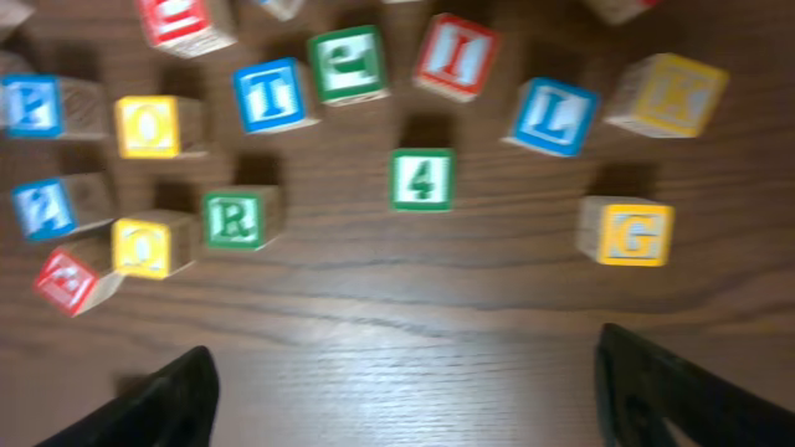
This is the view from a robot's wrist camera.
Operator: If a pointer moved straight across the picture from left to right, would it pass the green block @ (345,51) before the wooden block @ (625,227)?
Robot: yes
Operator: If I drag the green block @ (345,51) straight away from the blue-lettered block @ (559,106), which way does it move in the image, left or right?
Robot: left
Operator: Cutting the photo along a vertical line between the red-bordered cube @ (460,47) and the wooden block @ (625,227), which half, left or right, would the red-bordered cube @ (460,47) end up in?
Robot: left
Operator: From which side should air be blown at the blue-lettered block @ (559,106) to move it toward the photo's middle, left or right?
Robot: right
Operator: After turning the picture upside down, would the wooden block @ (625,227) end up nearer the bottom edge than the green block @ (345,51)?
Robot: no
